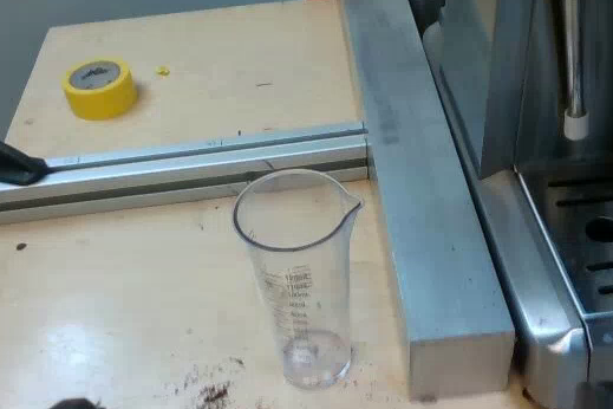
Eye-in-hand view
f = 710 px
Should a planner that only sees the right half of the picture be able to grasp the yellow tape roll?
no
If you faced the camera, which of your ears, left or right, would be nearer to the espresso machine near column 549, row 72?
left
